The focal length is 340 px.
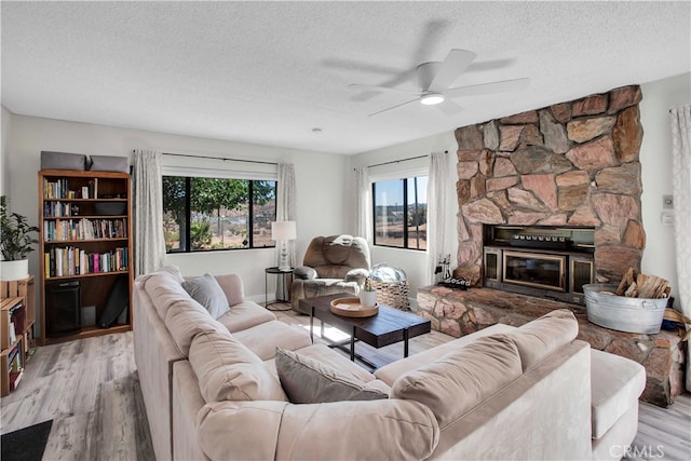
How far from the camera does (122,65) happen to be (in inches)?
96.3

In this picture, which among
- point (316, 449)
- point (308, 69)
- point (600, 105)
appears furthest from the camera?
point (600, 105)

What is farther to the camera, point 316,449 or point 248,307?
point 248,307

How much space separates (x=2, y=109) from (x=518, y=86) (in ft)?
15.1

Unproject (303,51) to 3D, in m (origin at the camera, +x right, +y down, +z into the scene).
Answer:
(-0.27, -1.18, 2.25)

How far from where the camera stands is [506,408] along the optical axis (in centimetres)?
113

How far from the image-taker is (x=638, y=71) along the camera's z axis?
2590mm

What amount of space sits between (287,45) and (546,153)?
110 inches

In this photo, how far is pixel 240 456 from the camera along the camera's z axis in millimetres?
819

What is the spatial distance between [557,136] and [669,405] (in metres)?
2.39

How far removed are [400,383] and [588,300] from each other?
2.64 metres

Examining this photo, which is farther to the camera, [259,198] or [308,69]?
[259,198]

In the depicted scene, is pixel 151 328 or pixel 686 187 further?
pixel 686 187

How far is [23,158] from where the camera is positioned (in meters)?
3.66

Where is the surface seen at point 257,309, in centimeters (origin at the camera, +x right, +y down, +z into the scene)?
(-80, 72, 311)

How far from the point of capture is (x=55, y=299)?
3547 mm

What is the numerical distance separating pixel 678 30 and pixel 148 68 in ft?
11.3

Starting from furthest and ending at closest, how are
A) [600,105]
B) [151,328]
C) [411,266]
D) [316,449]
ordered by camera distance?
1. [411,266]
2. [600,105]
3. [151,328]
4. [316,449]

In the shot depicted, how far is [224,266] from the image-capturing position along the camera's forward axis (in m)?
5.00

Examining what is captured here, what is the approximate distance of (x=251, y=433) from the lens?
840 millimetres

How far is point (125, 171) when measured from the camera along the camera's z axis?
154 inches

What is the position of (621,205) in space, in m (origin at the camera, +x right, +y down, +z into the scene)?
(2.43, -0.22, 3.01)

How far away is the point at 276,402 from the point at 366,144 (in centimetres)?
459
